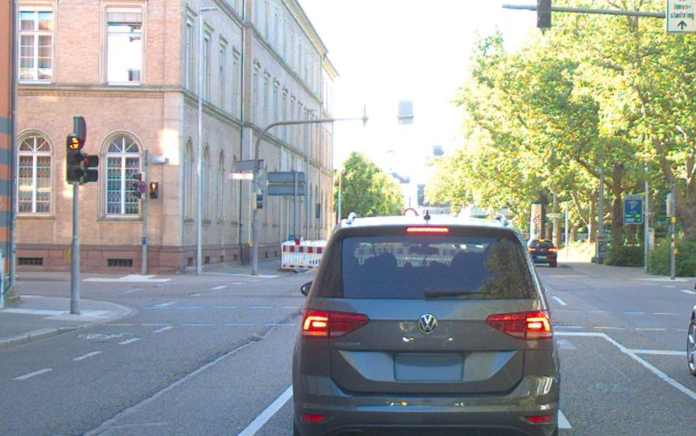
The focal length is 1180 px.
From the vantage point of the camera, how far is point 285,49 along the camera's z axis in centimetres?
6502

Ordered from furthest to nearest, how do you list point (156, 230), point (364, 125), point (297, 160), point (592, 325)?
1. point (297, 160)
2. point (364, 125)
3. point (156, 230)
4. point (592, 325)

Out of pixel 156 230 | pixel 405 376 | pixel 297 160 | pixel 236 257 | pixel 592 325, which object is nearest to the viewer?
pixel 405 376

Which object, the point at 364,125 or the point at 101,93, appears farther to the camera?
the point at 364,125

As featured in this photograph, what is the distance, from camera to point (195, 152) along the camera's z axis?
42875 mm

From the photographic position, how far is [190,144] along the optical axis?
42.6 meters

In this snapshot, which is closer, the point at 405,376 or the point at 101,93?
the point at 405,376

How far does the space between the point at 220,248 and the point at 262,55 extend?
499 inches

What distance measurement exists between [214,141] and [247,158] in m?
6.48

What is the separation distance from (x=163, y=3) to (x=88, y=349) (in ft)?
84.9

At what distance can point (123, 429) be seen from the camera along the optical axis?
31.2ft

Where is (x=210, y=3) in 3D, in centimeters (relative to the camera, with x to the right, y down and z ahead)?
(-516, -773, 4522)

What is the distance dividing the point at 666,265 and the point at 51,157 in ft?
79.0

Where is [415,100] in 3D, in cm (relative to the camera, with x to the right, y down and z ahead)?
(248, -411, 4338)

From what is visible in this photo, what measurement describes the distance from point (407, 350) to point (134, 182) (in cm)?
3721

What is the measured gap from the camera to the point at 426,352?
7240mm

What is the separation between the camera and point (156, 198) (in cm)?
4012

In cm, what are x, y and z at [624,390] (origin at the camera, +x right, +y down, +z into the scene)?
(276, 164, 1158)

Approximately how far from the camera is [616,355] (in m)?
14.9

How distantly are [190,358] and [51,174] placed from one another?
1085 inches

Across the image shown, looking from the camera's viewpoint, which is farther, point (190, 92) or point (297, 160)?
point (297, 160)

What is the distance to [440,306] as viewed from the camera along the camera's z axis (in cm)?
725

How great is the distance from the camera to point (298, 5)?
6617cm
